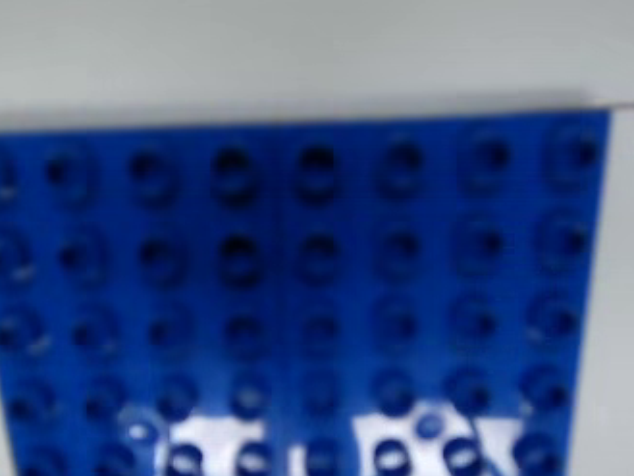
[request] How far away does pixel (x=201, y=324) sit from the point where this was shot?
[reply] 11.3 in
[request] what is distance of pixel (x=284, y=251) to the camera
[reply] 11.2 in
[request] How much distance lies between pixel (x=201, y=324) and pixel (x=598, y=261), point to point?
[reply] 2.8 in
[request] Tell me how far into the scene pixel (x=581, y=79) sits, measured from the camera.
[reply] 11.1 in
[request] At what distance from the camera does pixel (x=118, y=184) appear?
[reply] 10.9 in
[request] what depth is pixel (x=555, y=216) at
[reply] 11.2 in
